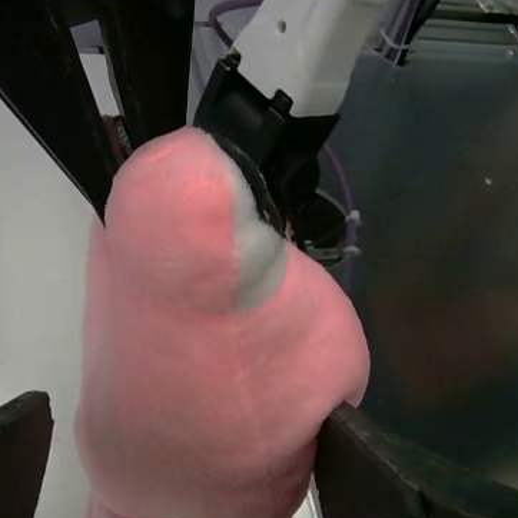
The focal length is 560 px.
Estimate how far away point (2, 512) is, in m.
0.122
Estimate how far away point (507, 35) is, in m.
0.749
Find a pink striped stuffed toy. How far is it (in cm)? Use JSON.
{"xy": [225, 345], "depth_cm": 10.8}
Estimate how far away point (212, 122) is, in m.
0.371
